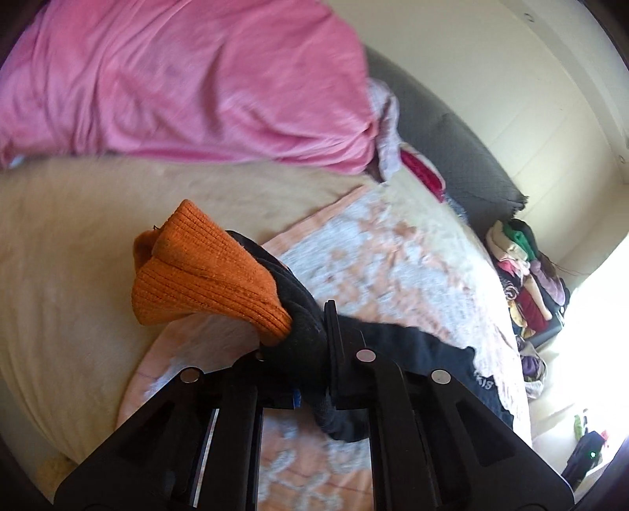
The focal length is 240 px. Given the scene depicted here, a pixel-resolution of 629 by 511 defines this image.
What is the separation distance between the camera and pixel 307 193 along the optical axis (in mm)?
405

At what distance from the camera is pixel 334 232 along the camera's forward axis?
1.193ft

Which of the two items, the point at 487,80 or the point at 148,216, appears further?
the point at 487,80

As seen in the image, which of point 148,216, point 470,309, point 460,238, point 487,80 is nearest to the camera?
point 148,216

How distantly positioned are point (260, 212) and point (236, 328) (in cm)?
16.3

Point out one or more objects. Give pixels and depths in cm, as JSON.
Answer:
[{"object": "black sleeve", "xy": [302, 330], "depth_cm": 7.4}]

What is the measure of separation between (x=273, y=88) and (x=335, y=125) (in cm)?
15.5

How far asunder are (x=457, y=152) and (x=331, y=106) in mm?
1804

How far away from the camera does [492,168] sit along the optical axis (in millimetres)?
1568

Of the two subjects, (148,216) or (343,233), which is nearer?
(148,216)

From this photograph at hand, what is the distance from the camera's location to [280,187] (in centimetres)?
37.1

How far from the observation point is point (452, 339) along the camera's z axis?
38.4cm

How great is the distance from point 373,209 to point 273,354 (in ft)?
1.606

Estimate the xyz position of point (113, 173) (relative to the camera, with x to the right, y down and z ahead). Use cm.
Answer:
(-22.9, -8.8, 19.6)

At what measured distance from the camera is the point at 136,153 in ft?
0.754

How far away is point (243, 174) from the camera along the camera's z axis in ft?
1.106

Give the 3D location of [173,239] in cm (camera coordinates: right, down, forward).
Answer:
(-3.9, -0.3, 5.9)

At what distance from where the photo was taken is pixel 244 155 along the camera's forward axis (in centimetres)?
32.6
